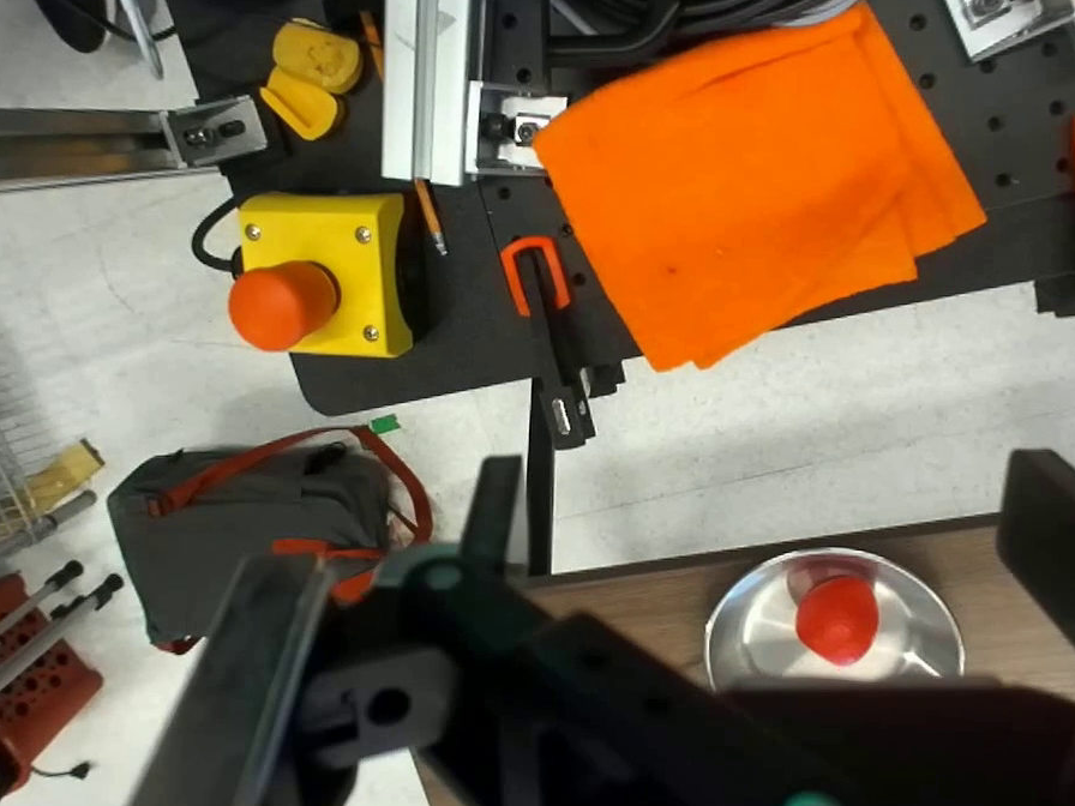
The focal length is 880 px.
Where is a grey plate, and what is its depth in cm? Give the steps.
Location: (756, 653)
Edge pixels: (707, 623), (947, 608)
Apparent span = √((947 − 707)² + (623 − 608)²) = 240 px
Actual span ≈ 13.7 cm
Distance from the camera = focal length × actual span ÷ apparent span = 880 × 13.7 ÷ 240 = 50.2 cm
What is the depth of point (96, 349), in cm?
133.0
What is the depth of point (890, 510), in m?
1.172
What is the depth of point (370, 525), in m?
1.202
